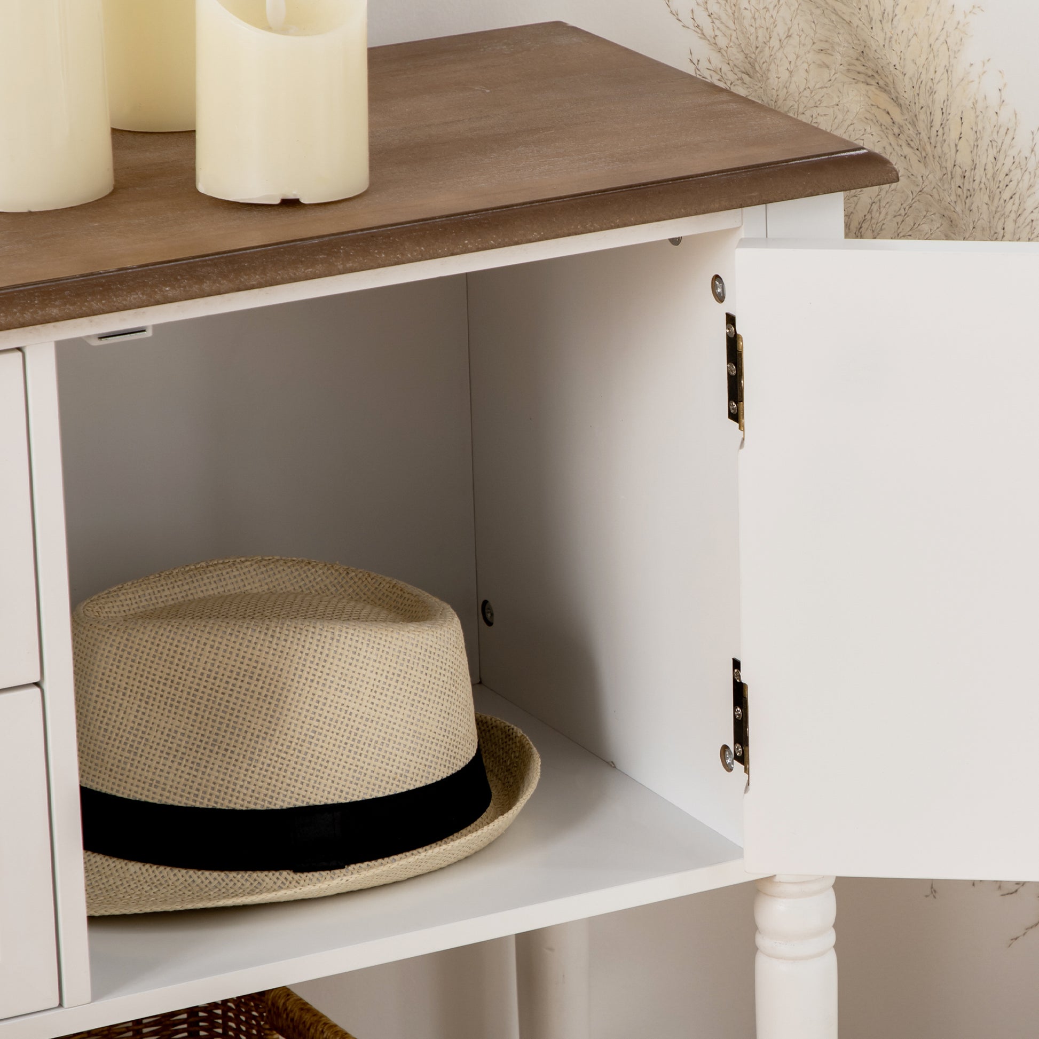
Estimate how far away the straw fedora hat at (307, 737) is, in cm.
189.5
